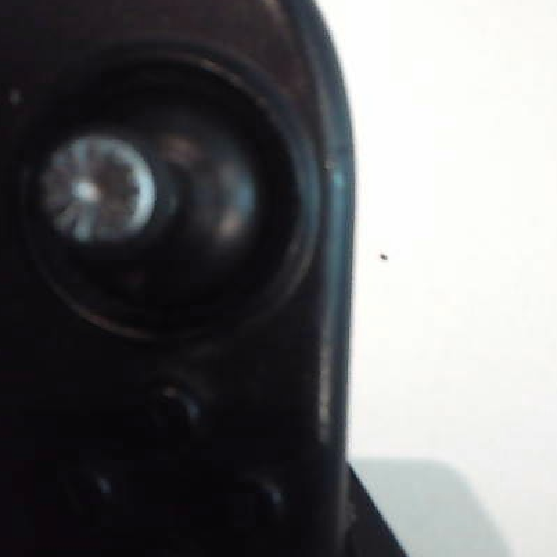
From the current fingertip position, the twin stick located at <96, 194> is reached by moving 0.4 in left, 2.0 in up and 0.1 in back.
